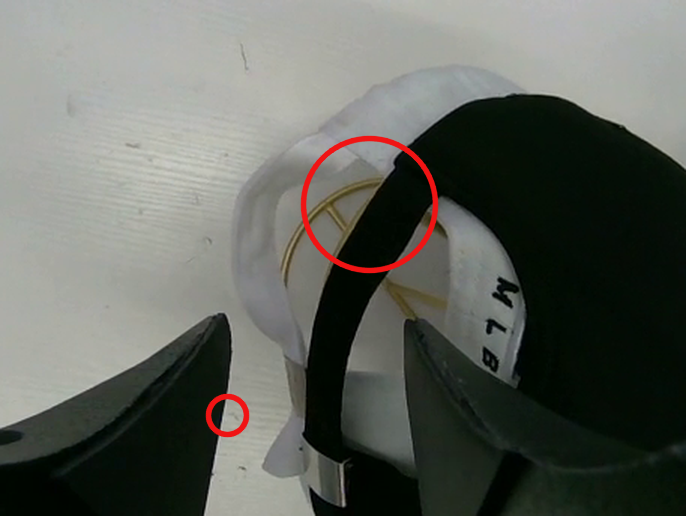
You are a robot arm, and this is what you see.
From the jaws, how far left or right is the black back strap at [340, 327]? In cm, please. 0.5 cm right
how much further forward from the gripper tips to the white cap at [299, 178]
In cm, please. 4.6 cm
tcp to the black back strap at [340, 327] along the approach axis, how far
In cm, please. 0.5 cm
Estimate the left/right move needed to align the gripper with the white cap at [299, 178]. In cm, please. 0.7 cm left
